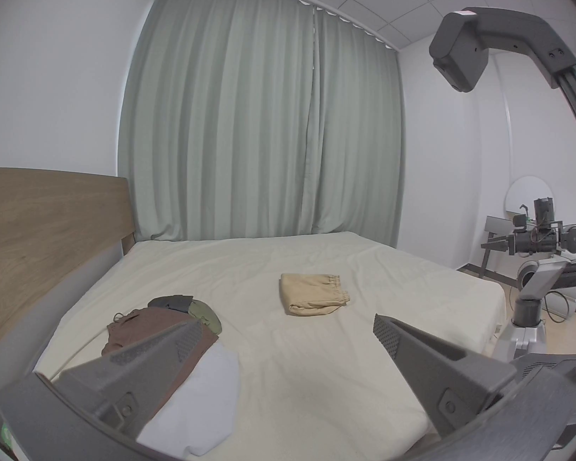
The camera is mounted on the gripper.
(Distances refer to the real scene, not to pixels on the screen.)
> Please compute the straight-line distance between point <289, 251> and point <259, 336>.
approx. 0.781 meters
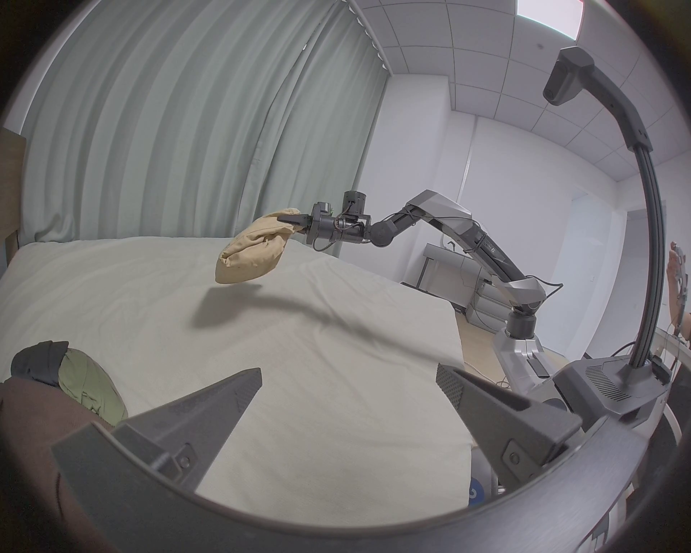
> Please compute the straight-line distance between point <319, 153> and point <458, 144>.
approx. 2.119 meters
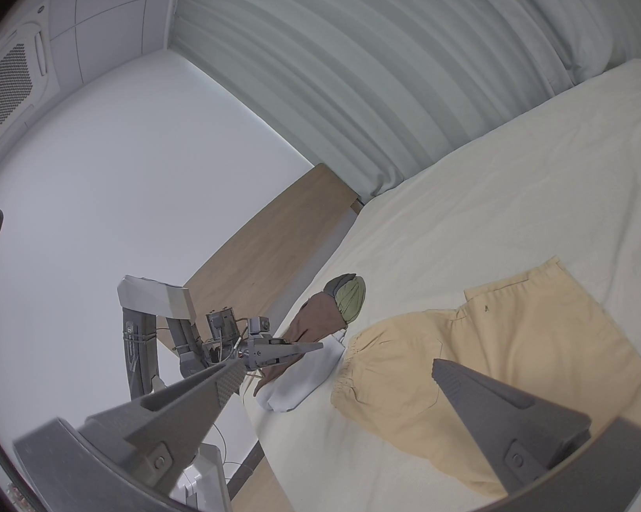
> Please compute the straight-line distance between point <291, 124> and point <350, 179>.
approx. 0.579 meters
